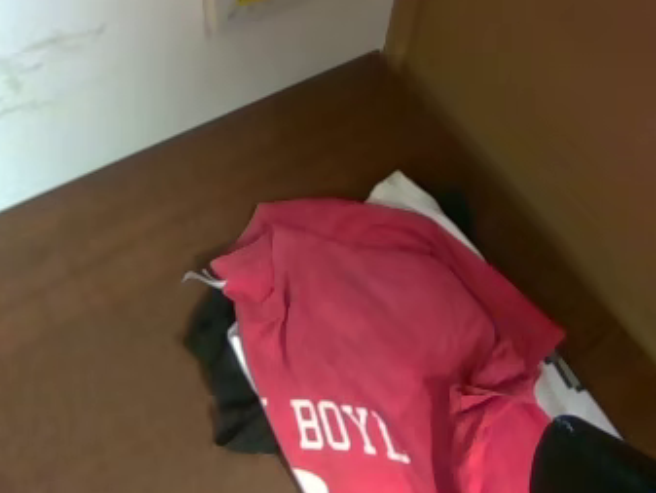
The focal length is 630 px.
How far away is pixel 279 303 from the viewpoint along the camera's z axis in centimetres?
59.8

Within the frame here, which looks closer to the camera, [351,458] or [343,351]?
[351,458]

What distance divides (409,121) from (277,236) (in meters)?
0.232

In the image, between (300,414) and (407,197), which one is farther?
(407,197)

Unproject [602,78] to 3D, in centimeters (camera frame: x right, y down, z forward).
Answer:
(23.1, -14.3, 56.8)

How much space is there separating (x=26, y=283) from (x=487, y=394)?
44.3 cm

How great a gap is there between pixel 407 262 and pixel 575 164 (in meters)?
0.184

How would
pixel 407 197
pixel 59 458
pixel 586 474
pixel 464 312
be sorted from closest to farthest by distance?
1. pixel 586 474
2. pixel 59 458
3. pixel 464 312
4. pixel 407 197

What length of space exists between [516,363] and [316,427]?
0.607 feet

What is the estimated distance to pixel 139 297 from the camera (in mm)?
607

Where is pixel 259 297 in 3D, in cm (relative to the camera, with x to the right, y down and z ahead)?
(-6.6, 4.8, 59.9)

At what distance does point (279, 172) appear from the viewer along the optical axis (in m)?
0.694

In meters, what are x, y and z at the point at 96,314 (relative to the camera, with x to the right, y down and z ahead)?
(-0.225, 0.067, 0.594)

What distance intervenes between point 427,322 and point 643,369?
0.209m

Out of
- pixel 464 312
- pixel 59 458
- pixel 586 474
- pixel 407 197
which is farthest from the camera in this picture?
pixel 407 197

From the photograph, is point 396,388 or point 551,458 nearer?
point 551,458

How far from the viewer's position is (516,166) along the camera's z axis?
706mm

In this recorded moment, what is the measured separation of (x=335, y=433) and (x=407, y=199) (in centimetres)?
24.8

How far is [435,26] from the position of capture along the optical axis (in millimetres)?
722

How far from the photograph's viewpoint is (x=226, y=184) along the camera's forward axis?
2.230ft

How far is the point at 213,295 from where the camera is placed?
1.998ft

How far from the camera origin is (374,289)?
0.616 metres

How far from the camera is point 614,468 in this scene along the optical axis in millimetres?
83
